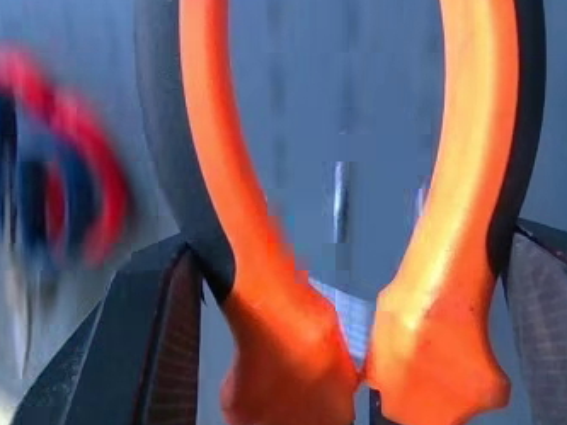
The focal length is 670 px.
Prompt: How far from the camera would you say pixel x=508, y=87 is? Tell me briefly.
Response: About 88 mm from the camera.

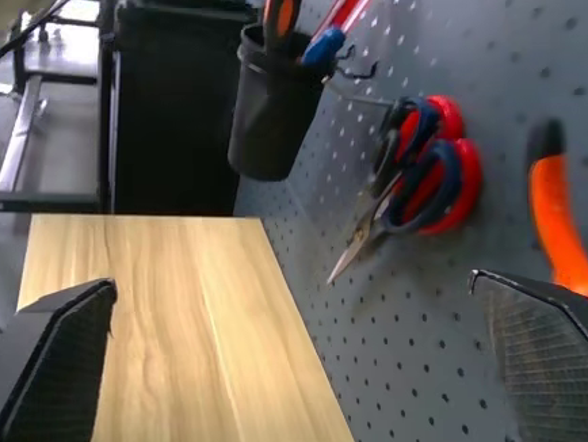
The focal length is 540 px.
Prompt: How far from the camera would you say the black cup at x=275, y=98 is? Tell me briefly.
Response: About 426 mm from the camera.

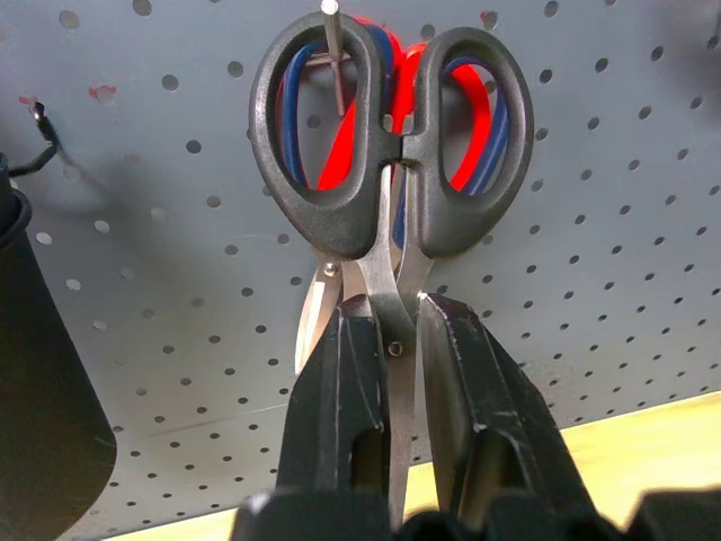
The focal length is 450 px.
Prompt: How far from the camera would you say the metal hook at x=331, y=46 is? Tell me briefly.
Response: About 110 mm from the camera.

